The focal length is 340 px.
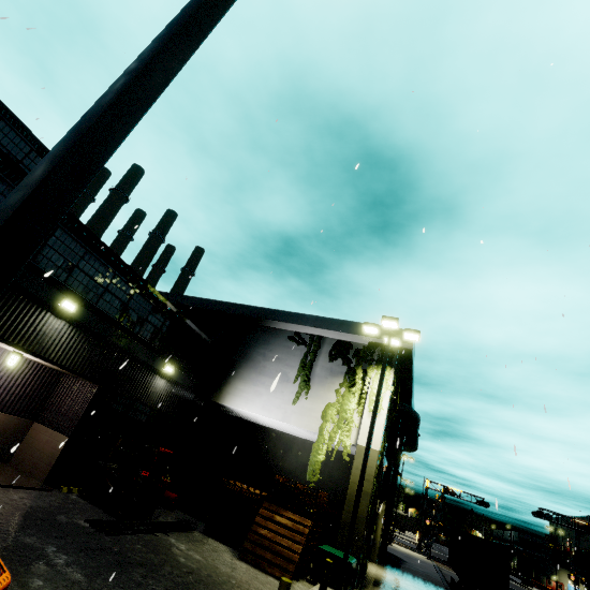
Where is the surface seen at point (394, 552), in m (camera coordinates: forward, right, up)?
(31.53, 8.91, -23.34)

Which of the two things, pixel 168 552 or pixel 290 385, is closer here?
pixel 168 552

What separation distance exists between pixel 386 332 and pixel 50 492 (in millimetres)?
13910

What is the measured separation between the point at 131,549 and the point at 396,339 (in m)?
12.5

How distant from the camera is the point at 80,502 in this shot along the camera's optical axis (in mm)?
10986

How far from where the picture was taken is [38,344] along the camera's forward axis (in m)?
10.4

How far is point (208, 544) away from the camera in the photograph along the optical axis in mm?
11967

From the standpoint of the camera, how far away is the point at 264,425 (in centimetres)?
2142

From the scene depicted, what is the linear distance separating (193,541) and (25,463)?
649cm

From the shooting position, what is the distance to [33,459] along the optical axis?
11.6 metres

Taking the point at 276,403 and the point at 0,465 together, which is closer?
the point at 0,465

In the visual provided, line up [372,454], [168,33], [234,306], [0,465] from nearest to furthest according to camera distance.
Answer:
[168,33], [0,465], [372,454], [234,306]

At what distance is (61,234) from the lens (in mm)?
10798

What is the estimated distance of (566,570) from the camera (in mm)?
71531

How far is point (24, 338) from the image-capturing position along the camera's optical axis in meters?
10.0

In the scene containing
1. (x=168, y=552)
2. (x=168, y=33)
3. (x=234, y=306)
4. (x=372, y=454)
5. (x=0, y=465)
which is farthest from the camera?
(x=234, y=306)

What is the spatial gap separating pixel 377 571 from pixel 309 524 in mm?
10071

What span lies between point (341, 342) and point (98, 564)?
45.0ft

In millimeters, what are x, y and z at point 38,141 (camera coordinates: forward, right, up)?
(12329, -9579, 5711)

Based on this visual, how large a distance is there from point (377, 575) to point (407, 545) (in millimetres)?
36671

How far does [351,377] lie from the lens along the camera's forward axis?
57.5 ft

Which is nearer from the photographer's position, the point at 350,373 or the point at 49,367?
the point at 49,367

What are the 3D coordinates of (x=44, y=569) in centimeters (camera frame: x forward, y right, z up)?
(621, -468, -513)
